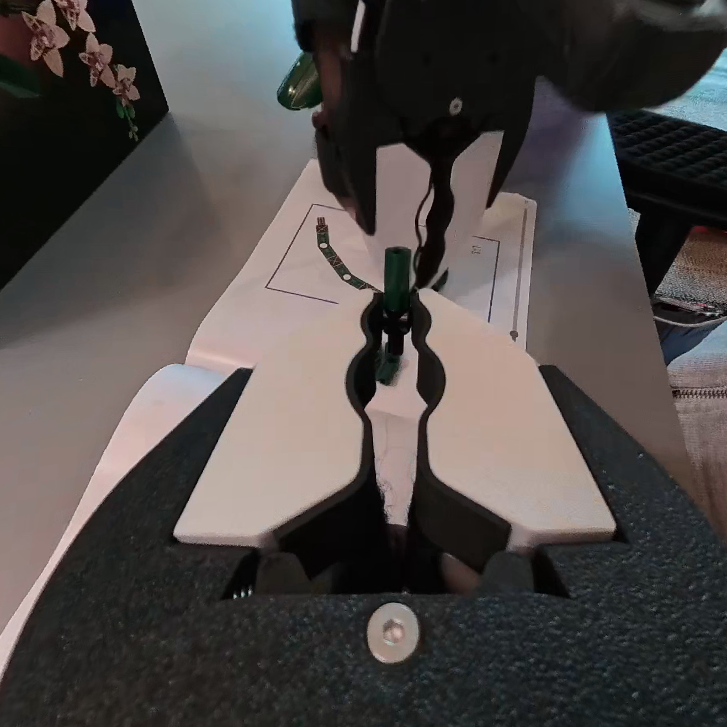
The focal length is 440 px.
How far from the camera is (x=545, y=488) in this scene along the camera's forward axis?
7.0 centimetres

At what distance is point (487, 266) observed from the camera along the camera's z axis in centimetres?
27.8

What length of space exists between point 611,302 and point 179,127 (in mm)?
353

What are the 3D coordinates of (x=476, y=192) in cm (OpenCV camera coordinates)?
(5.5, -8.4, 20.5)

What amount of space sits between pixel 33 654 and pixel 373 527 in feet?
0.49

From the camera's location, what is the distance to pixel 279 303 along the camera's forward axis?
0.26m

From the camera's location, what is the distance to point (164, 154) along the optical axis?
33.8 centimetres

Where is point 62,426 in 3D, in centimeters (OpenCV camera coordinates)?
(-14.1, 2.7, 22.6)

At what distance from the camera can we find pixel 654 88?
93mm

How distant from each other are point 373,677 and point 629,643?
0.03 m

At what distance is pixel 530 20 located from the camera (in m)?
0.10

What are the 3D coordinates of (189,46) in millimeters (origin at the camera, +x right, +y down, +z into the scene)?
(-173, -322, 432)

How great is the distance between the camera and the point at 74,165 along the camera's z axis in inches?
11.54

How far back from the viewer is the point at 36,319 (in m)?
0.26

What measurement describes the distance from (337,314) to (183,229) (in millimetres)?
228

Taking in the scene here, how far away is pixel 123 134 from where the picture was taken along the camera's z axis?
12.79 inches
